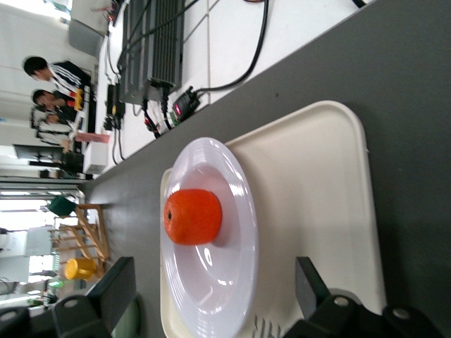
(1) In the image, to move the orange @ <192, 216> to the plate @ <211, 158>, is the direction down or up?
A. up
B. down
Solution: A.
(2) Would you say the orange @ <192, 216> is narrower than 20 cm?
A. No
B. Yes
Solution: B.
